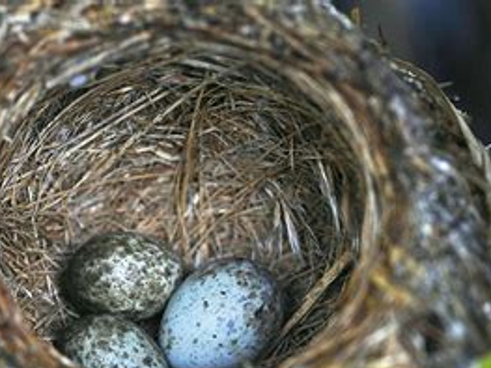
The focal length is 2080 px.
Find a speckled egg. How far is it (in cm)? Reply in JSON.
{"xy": [221, 318], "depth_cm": 32.6}
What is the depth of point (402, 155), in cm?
27.8
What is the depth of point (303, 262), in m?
0.336
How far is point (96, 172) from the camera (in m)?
0.335
